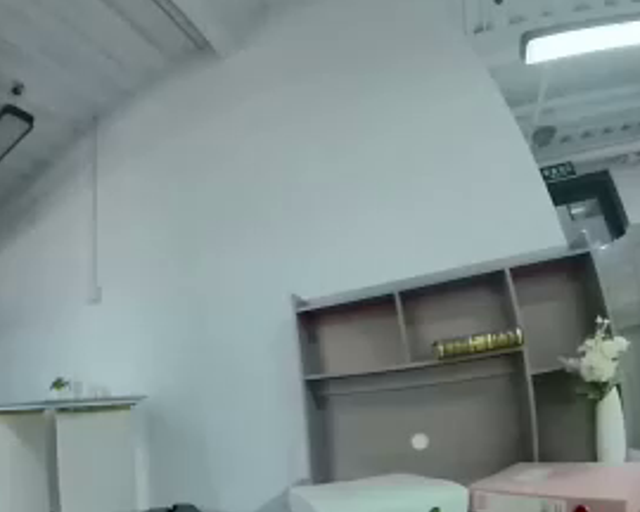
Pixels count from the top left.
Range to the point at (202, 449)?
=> 119.5 centimeters.
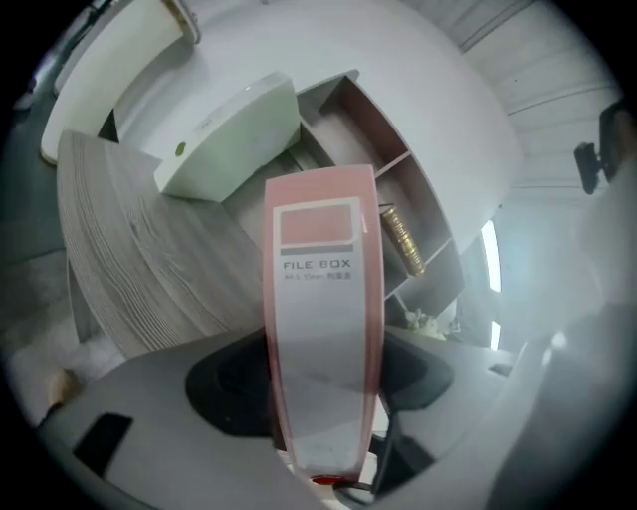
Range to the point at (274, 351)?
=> 8.5 centimeters.
